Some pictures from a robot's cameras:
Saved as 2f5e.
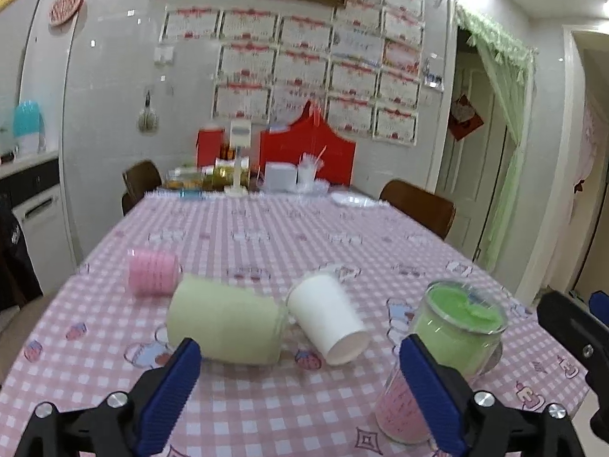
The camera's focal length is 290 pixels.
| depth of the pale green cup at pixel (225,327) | 0.245 metres |
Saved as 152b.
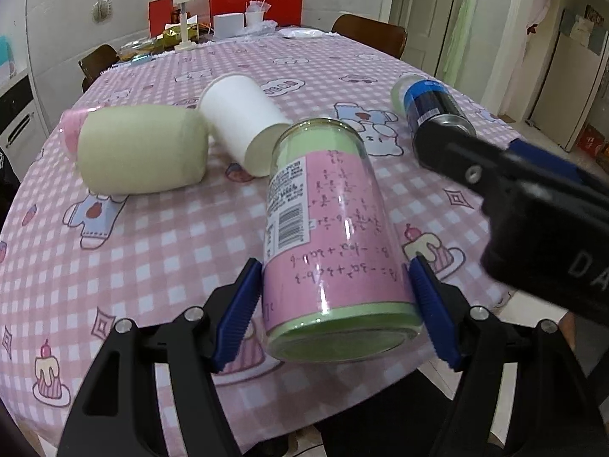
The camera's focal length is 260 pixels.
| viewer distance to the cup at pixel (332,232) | 0.100 metres |
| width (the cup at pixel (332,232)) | 0.058 metres |
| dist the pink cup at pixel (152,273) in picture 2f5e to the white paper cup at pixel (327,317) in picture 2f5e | 0.227 metres |
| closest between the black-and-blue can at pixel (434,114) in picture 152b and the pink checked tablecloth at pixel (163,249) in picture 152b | The pink checked tablecloth |
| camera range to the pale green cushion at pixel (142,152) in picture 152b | 0.150 metres |
